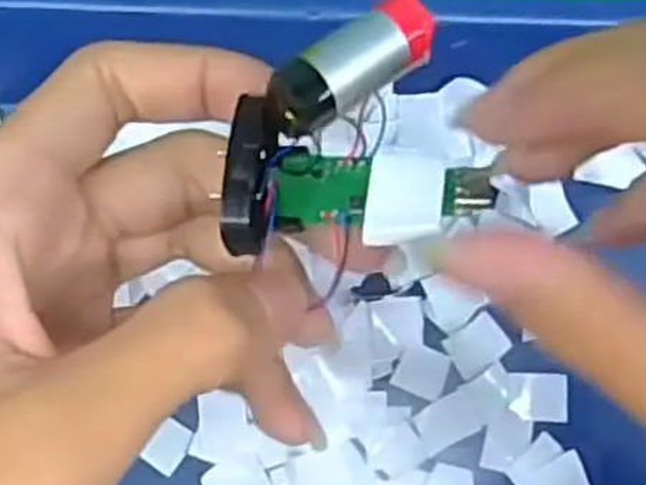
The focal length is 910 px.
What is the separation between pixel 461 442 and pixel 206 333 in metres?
0.160

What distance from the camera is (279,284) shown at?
0.180 meters

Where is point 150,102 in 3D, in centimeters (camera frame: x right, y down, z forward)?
(-3.6, -2.9, 19.0)

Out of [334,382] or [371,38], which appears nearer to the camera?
[371,38]

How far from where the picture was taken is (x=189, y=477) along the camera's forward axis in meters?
0.283

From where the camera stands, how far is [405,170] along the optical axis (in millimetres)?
186

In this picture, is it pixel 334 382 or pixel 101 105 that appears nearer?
pixel 101 105

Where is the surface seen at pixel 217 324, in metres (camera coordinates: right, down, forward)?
(-0.018, 0.014, 0.156)

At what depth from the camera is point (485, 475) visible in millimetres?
295

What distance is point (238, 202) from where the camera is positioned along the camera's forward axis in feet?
0.572

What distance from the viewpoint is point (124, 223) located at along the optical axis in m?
0.194

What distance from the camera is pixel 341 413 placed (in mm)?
289

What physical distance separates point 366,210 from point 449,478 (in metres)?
0.140

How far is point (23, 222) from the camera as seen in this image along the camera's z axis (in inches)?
6.50

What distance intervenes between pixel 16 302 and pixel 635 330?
0.350ft

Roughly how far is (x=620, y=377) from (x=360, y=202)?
0.198 feet

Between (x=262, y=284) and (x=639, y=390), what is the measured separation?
0.070 m

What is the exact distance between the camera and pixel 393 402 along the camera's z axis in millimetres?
291

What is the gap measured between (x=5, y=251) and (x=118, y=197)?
3.5 cm

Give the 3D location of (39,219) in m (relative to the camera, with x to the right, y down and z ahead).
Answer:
(-0.052, -0.004, 0.168)

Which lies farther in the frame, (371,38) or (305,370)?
(305,370)
